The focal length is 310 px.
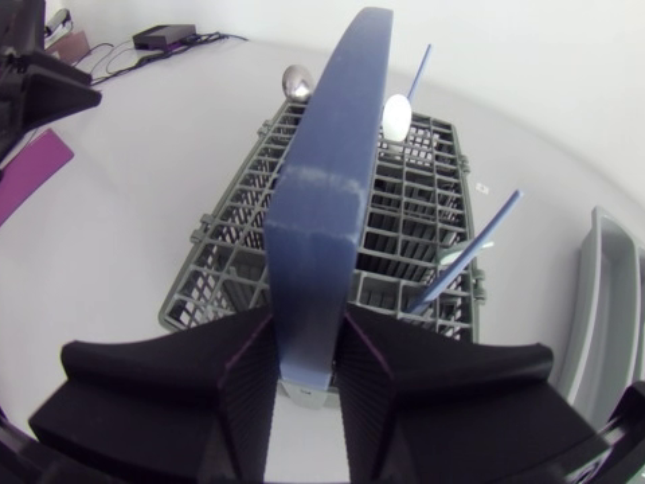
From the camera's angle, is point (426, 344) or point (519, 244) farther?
point (519, 244)

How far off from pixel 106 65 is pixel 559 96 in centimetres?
123.5

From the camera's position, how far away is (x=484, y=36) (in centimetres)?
41.5

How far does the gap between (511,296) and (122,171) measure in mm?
514

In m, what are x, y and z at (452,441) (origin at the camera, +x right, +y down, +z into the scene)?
(0.018, 0.028, 0.034)

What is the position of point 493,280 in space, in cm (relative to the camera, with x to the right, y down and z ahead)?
(17.8, 4.2, 28.1)

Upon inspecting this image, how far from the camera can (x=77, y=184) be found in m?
0.348

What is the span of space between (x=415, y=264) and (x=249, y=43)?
31.69 inches

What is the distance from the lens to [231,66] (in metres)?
0.579

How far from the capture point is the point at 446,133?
0.227 m

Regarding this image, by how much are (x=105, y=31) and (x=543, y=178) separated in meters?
1.971

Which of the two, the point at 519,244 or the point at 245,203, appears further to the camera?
the point at 519,244

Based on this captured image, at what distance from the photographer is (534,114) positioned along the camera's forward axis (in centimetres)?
46.0

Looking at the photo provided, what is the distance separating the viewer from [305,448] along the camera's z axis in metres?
0.190

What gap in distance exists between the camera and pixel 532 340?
0.784 ft

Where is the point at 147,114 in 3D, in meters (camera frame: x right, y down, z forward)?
(-0.321, -0.231, 0.459)

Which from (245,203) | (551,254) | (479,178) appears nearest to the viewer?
(245,203)

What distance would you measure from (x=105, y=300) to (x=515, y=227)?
18.47 inches

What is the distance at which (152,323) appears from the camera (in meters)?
0.241

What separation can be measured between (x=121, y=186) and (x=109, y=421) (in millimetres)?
409

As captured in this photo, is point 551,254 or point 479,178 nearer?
point 551,254

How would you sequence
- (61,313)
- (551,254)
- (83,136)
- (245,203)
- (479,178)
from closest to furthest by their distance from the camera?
1. (245,203)
2. (61,313)
3. (551,254)
4. (479,178)
5. (83,136)

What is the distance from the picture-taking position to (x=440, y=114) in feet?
1.549
